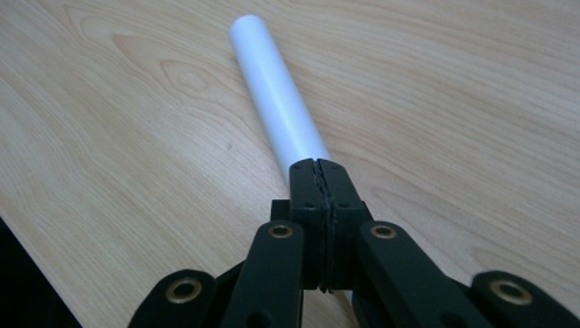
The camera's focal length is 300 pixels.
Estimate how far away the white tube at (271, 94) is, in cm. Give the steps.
Real size ≈ 2.3 cm
Edges: (255, 103), (294, 84)
Size in pixels = √((294 - 255)² + (103 - 84)²) = 43 px
Depth = focal length · real size / size in pixels = 300 · 2.3 / 43 = 16.0 cm
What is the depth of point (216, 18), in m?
0.220
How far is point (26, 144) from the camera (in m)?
0.189
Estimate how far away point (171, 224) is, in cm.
15.2
